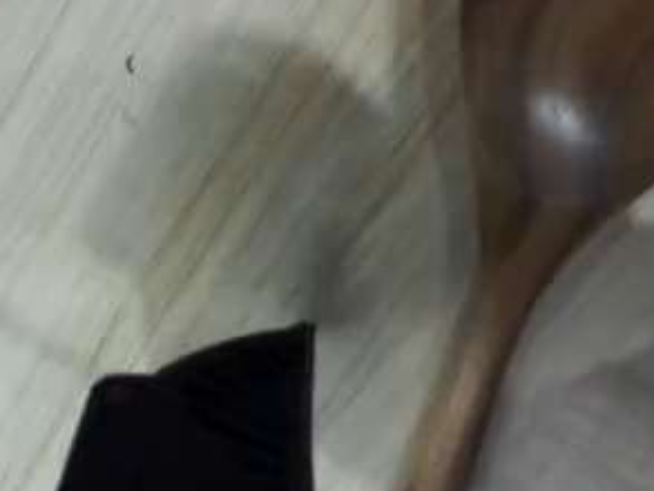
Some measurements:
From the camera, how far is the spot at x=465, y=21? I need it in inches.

Approximately 6.6in

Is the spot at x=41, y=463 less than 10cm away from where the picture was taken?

No

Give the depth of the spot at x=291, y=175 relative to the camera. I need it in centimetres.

Approximately 19.5cm

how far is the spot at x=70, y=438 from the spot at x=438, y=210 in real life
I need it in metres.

Approximately 0.123m

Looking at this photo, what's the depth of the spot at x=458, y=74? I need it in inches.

Approximately 7.2in

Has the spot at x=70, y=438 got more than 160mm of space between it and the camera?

Yes

